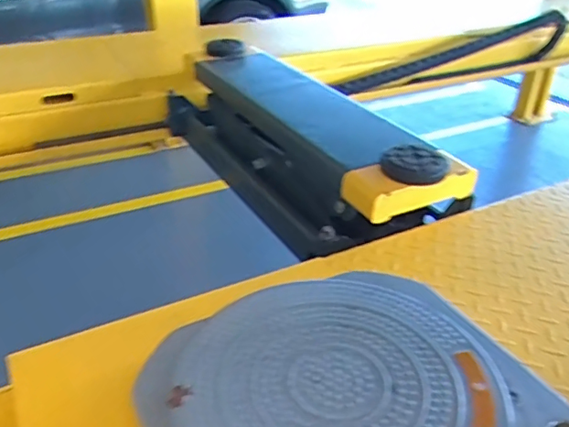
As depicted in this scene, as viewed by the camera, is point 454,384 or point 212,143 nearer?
point 454,384

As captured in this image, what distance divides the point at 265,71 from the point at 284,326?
927 mm

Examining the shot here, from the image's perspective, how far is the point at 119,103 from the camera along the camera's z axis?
1.484 metres

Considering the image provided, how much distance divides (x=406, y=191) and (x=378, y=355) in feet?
1.160

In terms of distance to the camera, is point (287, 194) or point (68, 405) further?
point (287, 194)

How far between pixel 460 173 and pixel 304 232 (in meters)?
0.309

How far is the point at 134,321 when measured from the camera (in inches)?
27.29

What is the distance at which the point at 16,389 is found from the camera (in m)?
0.595

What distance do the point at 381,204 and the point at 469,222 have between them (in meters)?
0.161

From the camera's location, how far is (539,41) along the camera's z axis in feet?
6.705

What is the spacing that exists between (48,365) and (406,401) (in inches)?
15.50

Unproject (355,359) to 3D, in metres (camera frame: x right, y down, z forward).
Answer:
(0.076, 0.156, 0.583)

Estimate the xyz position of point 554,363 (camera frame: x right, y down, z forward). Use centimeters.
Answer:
(32.1, 17.7, 64.9)

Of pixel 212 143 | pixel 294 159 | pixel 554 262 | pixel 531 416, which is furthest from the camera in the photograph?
pixel 212 143

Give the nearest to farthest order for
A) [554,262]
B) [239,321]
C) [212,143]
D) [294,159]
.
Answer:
1. [239,321]
2. [554,262]
3. [294,159]
4. [212,143]

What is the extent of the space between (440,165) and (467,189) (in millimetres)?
63

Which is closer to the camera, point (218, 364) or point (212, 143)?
point (218, 364)

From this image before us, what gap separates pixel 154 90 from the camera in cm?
148.5

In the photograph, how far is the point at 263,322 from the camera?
2.061ft

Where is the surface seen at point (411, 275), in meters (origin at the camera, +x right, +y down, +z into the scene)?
(0.187, 0.091, 0.809)

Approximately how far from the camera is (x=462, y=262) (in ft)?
2.655

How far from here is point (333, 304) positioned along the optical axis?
2.158ft

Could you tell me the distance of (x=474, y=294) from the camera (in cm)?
75.7
